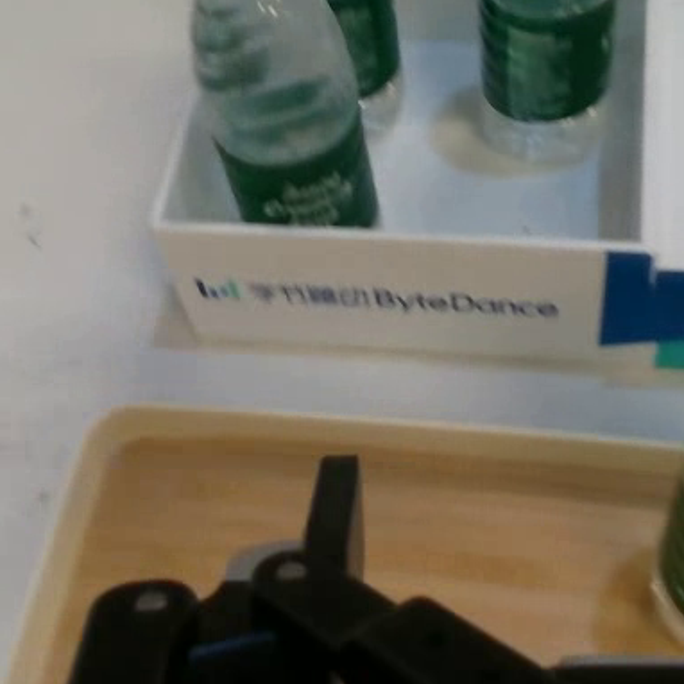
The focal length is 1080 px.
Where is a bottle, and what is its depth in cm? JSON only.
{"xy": [273, 59], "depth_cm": 37.9}
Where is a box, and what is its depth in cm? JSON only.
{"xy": [631, 262], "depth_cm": 39.8}
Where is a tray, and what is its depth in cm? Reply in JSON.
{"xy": [527, 530], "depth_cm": 41.8}
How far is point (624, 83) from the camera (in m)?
0.538
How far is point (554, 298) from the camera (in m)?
0.423
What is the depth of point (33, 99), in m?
0.588
